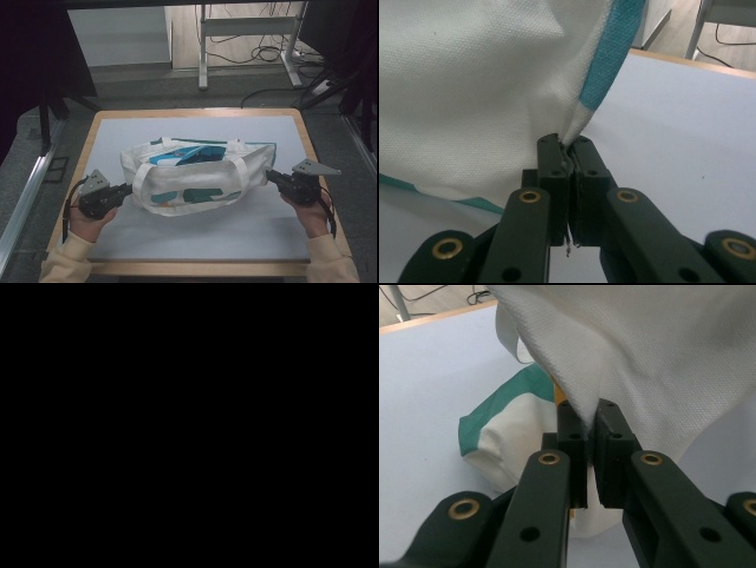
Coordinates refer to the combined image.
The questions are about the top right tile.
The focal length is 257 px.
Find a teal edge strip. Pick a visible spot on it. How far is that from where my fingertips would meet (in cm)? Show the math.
Where the fingertips would meet: at (561, 156), depth ≈ 11.2 cm
Teal edge strip: at (606, 55), depth ≈ 9.0 cm
Ahead = object depth - fingertip depth = 9.0 - 11.2 = -2.2 cm
Right of the fingertips ≈ 1.4 cm
Down from the fingertips ≈ -3.6 cm
Distance = √(ahead² + right² + down²) = √((-2.2)² + 1.4² + (-3.6)²) = 4.4 cm
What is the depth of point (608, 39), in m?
0.09
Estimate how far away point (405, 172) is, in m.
0.14
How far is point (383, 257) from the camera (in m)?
0.20
